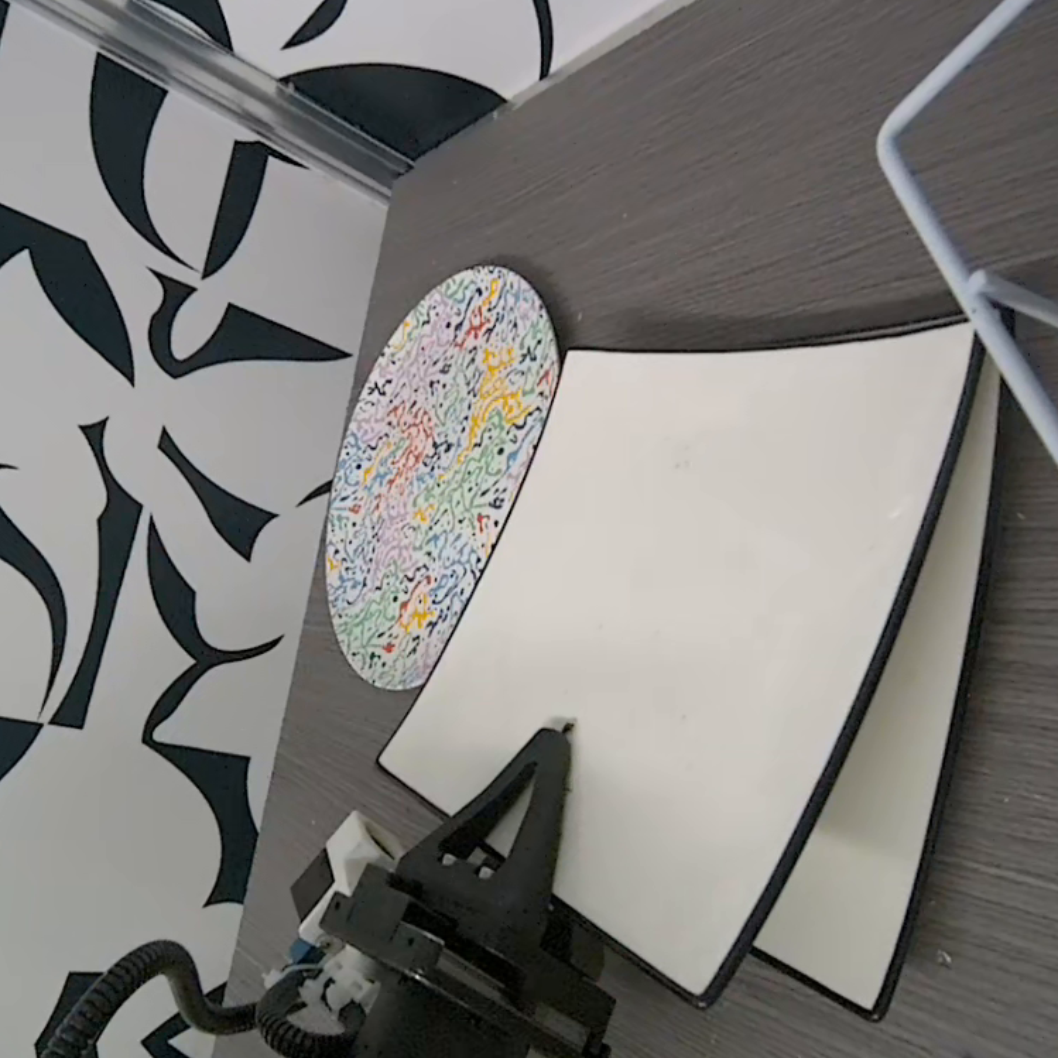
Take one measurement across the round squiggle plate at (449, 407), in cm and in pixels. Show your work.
Real size ~ 25.7 cm
Opposite edges: (347, 661), (509, 269)
Size in the image = sqrt((509 - 347)**2 + (661 - 269)**2) = 424 px
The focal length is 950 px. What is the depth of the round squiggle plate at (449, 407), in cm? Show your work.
Distance = focal length * real size / size in the image = 950 * 25.7 / 424 = 57.6 cm
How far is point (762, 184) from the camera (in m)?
0.432
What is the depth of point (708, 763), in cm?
33.4
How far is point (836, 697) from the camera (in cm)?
30.9
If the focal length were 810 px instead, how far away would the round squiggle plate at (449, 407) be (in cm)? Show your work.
Distance = focal length * real size / size in the image = 810 * 25.7 / 424 = 49.1 cm
